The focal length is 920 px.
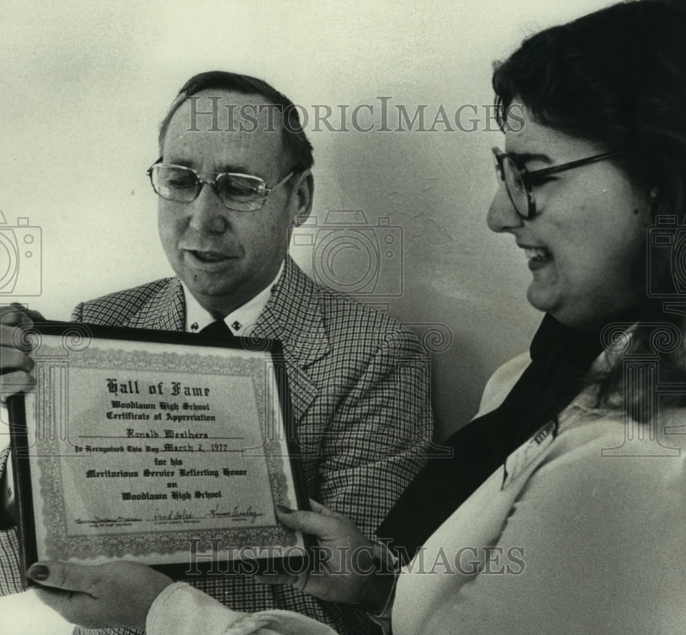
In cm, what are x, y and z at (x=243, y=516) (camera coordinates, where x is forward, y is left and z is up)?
(216, 23, -47)

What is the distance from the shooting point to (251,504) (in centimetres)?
216

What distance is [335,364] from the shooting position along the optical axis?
222 centimetres

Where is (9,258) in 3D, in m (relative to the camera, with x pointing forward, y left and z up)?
(2.25, 0.81, 0.14)

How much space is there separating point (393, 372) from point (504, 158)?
593mm

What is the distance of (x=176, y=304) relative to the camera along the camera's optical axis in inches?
87.9

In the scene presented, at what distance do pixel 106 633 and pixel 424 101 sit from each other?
149 centimetres

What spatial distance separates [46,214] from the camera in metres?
2.24

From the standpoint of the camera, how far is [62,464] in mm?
2095

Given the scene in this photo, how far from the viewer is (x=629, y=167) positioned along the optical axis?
2200 mm

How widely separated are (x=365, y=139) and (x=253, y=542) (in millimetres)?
1007

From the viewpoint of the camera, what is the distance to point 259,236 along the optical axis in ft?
7.31

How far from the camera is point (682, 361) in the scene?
88.8 inches

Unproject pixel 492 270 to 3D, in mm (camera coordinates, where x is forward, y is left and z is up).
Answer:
(2274, -370, 116)

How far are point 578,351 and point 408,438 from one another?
0.46 metres

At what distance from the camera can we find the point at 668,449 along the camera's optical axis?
7.34 ft

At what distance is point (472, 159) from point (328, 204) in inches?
14.8

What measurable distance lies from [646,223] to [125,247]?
1.26 metres
